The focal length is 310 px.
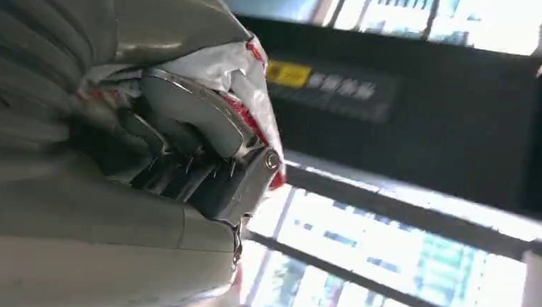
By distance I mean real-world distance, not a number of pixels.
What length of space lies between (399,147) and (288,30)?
0.17 metres

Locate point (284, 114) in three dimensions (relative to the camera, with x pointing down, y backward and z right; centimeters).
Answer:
(-3.8, -29.7, 1.2)

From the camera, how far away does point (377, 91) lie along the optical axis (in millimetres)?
280

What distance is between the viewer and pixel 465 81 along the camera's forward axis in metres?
0.26

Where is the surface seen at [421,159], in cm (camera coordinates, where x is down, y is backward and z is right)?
(0.5, -25.3, 12.5)

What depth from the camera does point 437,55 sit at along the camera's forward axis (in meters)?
0.28

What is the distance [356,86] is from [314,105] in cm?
4.2

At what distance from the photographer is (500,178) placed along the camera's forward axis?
0.766ft

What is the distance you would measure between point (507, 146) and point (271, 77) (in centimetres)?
21.3

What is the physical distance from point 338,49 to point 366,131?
3.61 inches

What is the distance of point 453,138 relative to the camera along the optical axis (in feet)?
0.82

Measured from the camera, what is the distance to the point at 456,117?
256mm

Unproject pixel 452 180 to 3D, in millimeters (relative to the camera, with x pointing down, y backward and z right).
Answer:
(22, -242, 144)

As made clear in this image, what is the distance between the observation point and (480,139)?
246 millimetres

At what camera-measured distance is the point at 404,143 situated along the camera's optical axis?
260 millimetres

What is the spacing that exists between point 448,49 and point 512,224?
160 millimetres

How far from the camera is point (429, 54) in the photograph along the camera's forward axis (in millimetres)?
281

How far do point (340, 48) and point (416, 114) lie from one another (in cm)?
9.9

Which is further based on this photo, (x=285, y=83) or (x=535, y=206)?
(x=285, y=83)
